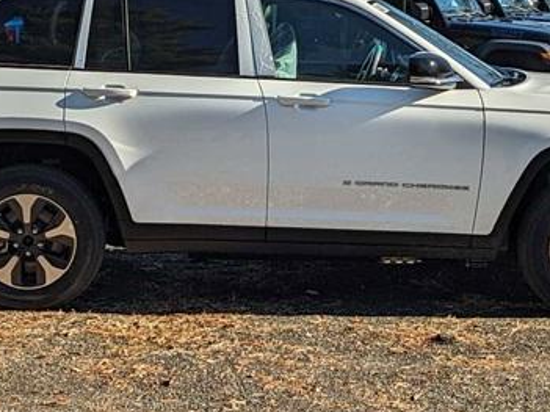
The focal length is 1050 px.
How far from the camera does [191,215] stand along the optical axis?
558cm

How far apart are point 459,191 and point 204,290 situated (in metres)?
1.64

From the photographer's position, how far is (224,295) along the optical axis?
6080 mm

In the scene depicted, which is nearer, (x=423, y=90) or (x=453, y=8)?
(x=423, y=90)

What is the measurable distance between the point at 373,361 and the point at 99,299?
5.83 feet

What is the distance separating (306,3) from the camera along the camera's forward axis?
18.4 ft

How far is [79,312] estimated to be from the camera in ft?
18.8

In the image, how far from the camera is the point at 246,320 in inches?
220

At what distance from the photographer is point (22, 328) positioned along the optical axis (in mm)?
5439

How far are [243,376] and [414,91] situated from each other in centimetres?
174

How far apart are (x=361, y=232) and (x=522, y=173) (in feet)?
2.94

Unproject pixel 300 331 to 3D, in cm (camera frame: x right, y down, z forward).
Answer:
(13, 63, 539)

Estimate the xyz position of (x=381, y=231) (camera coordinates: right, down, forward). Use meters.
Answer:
(0.56, 0.13, 5.54)

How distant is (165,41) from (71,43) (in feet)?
1.63

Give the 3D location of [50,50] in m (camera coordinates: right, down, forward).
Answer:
(-1.19, -0.82, 5.59)

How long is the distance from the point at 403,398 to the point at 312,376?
0.45 metres

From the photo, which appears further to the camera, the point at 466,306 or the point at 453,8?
the point at 453,8

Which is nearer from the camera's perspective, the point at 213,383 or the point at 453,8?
the point at 213,383

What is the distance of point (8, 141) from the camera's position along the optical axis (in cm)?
554

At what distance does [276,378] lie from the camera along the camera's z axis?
15.5 ft

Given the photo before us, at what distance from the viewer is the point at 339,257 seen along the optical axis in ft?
20.5

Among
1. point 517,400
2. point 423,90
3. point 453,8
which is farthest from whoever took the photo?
point 453,8

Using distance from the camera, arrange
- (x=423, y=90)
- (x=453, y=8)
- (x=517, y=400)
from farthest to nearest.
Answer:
(x=453, y=8) > (x=423, y=90) > (x=517, y=400)
